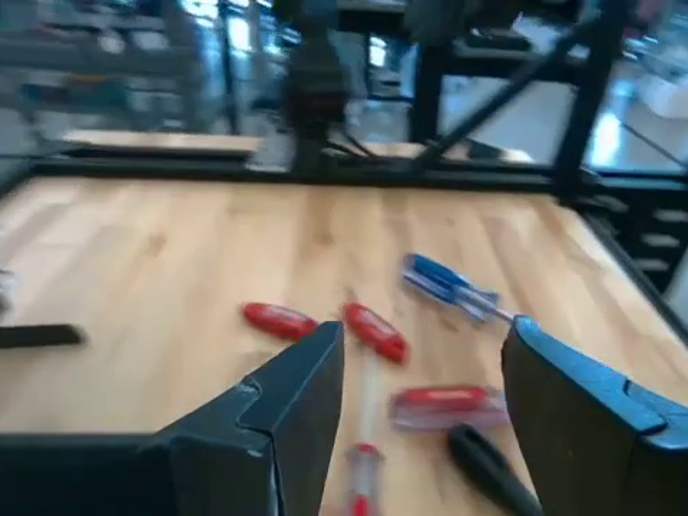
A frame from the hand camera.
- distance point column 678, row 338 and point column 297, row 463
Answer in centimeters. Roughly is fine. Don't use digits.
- Forty-six centimetres.
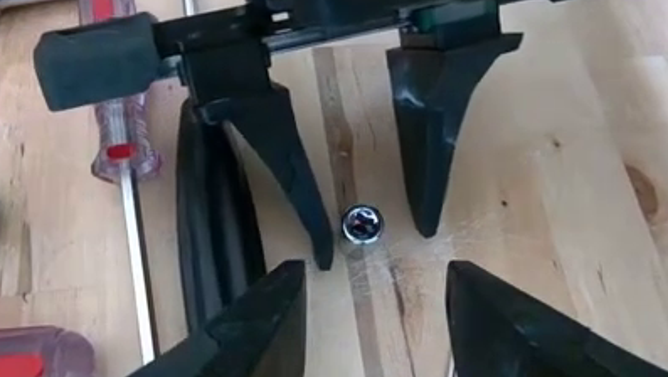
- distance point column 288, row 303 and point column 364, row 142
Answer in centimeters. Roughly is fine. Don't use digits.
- Sixteen centimetres.
